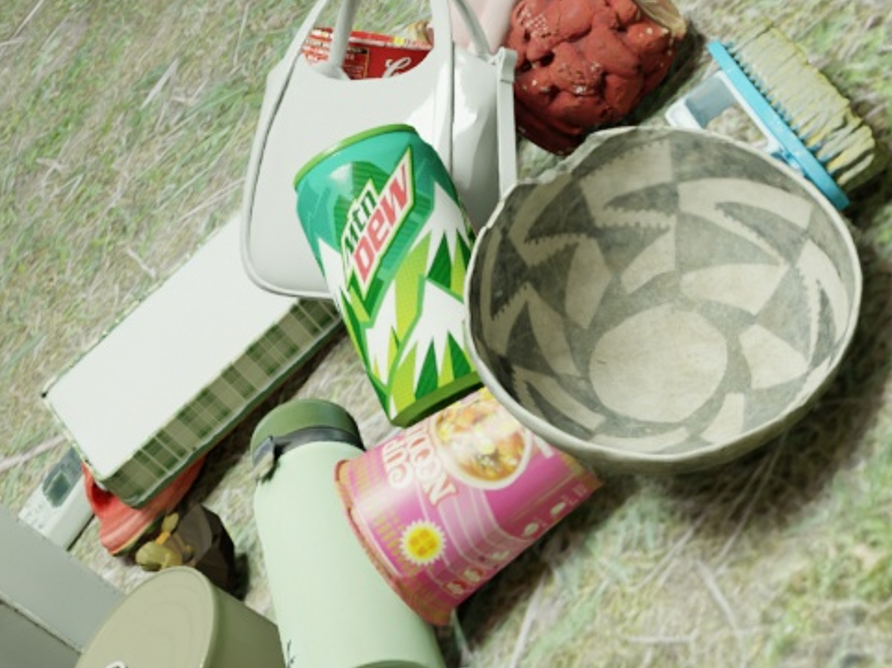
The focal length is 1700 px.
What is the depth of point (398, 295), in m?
0.85
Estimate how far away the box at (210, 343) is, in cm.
112.4
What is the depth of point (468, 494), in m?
0.79
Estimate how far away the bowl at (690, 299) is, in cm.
79.0
